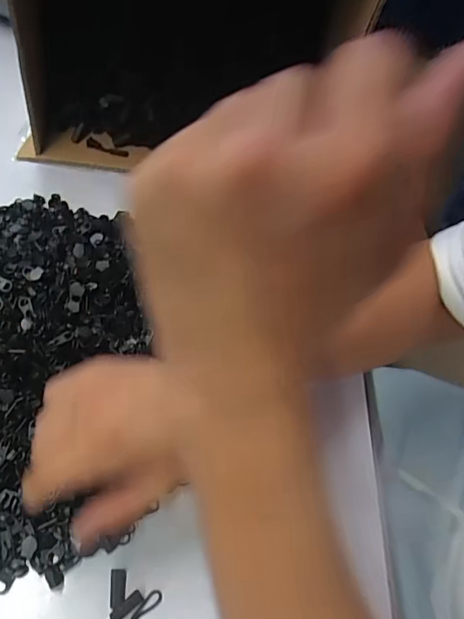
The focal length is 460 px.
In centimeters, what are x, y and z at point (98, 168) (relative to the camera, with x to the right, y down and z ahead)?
(-17.2, -16.3, 55.8)

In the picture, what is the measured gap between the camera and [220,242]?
136 millimetres

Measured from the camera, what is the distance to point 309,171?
12.2cm

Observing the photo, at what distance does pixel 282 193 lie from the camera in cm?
12.4

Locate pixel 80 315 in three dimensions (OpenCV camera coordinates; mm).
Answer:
(-131, 9, 364)

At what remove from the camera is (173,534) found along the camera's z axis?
11.67 inches

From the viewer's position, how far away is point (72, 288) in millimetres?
372

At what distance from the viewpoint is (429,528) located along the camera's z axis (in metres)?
0.42

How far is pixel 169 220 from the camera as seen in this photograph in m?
0.14

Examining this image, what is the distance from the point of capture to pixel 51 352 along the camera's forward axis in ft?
1.12

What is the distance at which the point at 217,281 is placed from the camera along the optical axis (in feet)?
0.47

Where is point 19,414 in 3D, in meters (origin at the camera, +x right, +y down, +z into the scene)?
(-0.164, 0.082, 0.311)
